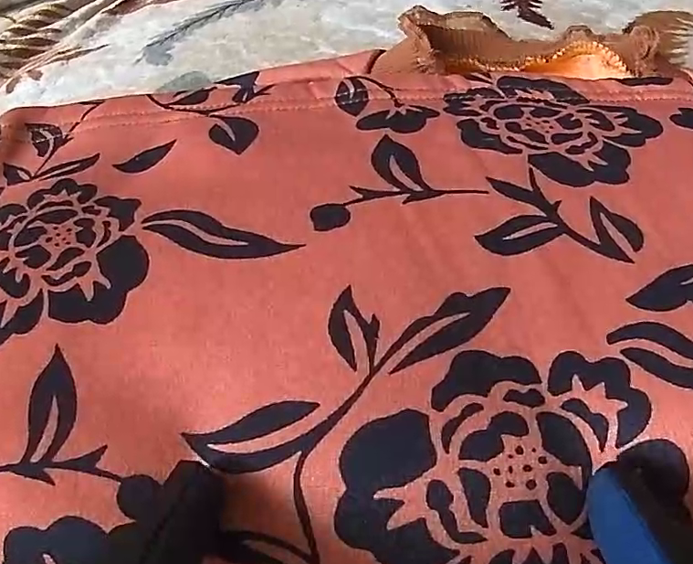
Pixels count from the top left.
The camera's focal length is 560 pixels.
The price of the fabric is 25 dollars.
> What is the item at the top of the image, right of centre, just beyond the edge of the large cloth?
A bunched brown fabric item
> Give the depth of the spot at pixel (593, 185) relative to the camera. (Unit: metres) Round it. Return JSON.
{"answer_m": 0.16}
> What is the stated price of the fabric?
25 dollars
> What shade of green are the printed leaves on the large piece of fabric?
The printed leaves are not green; they are dark navy or black.
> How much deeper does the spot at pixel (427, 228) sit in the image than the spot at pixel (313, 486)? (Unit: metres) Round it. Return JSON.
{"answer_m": 0.04}
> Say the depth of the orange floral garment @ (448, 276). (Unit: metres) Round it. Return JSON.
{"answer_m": 0.14}
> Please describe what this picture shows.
A salmon-coloured fabric with a dark floral print lies on a pale patterned cloth, with a brown ruffled fabric item behind it and gripper tips at the lower edge.
